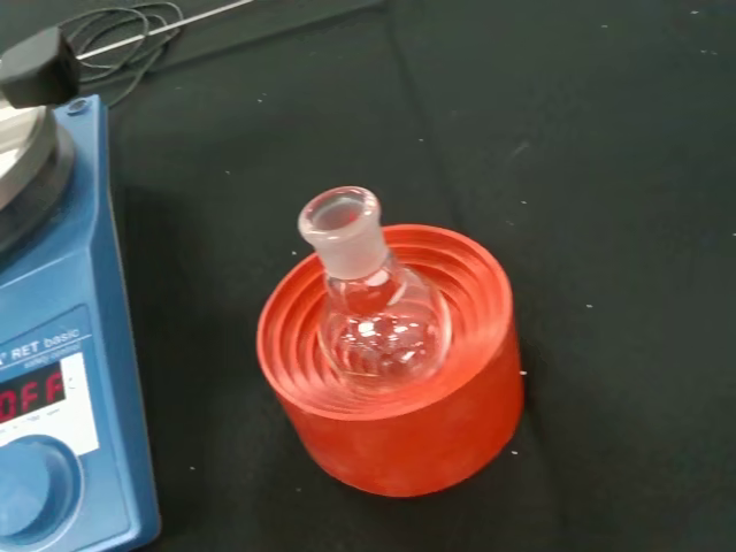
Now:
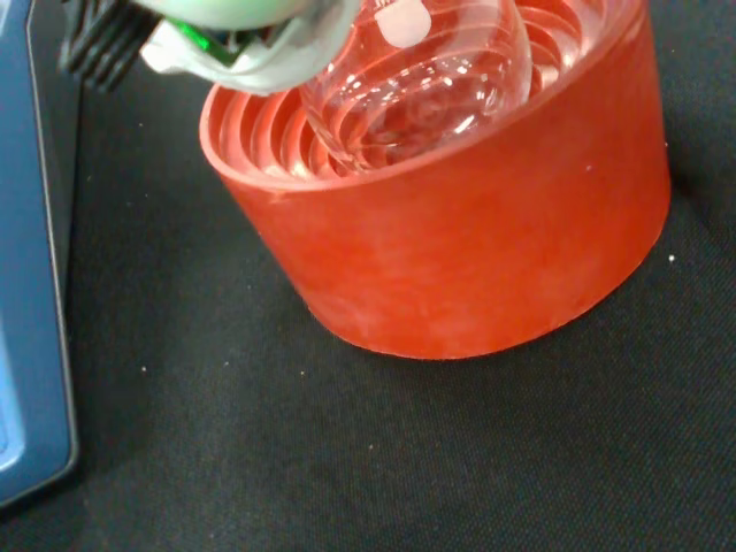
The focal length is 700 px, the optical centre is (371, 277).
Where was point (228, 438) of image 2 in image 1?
[252, 527]
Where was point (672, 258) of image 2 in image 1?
[515, 452]
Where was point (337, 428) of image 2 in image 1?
[319, 530]
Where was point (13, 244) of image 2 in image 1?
[126, 389]
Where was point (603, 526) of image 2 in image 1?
out of view
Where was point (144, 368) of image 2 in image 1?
[193, 467]
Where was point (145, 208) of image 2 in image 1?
[190, 338]
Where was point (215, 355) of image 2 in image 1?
[243, 467]
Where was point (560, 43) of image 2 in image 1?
[468, 324]
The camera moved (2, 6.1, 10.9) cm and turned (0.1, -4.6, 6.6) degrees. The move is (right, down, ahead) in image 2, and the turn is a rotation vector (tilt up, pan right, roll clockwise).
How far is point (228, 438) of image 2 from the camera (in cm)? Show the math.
Match in image 1: (252, 527)
Lens distortion: small
Corrected for the turn = (252, 527) rotated by (-0.1, 4.6, -6.6) degrees = (338, 535)
Disparity in x = 338 - 228 = 110 px
Pixels from centre = 338 - 371 = -33 px
Depth = (focal length * move right - pixels from centre * move ahead) / disparity = (700 * 2 - (-33) * 10.9) / 110 = (1400 - (-359.7)) / 110 = 1759.7 / 110 = 16.0 cm
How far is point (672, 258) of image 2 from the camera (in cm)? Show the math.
Match in image 1: (515, 452)
Lens distortion: small
Corrected for the turn = (515, 452) rotated by (-0.1, 4.6, -6.6) degrees = (594, 436)
Disparity in y = 436 - 258 = 178 px
Pixels from centre = 436 - 277 = 159 px
Depth = (focal length * move down - pixels from centre * move ahead) / disparity = (700 * 6.1 - 159 * 10.9) / 178 = (4270 - 1733.1) / 178 = 2536.9 / 178 = 14.3 cm
